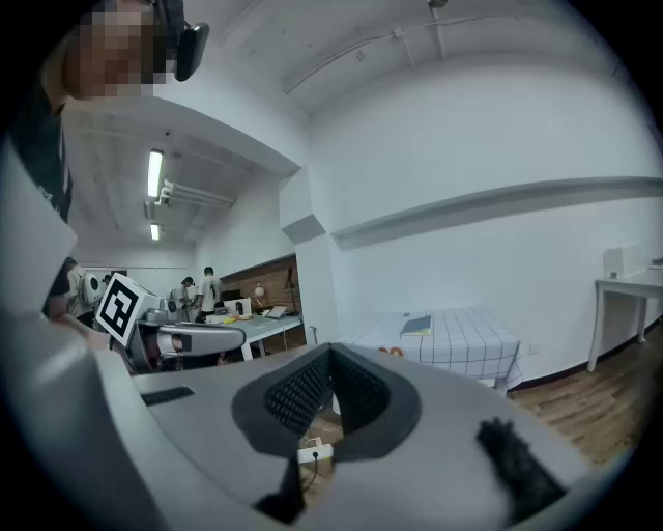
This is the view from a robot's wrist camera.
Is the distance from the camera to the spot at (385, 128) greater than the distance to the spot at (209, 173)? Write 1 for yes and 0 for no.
0
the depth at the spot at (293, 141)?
1.28 m
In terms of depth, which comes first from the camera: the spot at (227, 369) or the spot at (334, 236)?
the spot at (227, 369)
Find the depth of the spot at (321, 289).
1.32 m
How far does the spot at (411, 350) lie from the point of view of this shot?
0.55 m
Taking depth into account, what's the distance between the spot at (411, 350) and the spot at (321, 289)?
0.88 m
